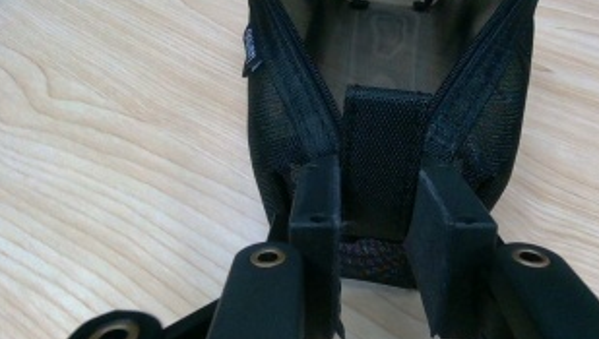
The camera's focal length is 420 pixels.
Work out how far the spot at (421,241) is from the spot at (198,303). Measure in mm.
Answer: 96
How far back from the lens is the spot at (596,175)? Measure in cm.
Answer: 17.6
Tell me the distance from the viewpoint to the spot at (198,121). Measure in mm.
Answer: 213
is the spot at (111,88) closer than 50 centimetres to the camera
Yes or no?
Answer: yes
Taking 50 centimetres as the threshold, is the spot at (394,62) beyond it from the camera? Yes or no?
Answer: no
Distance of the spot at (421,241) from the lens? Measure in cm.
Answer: 8.6
